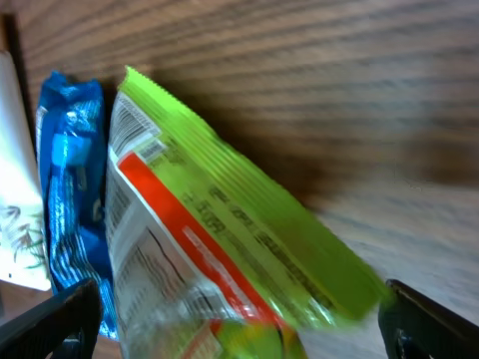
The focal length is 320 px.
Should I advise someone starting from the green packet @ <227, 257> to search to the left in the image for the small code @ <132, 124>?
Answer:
Yes.
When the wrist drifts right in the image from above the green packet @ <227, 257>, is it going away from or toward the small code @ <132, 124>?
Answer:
Away from.
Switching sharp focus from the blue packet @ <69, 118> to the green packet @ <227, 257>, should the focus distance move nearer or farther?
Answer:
Nearer.
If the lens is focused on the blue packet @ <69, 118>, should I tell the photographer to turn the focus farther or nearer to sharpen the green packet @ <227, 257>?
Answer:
Nearer.
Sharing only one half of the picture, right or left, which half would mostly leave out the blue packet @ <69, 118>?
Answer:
Right.
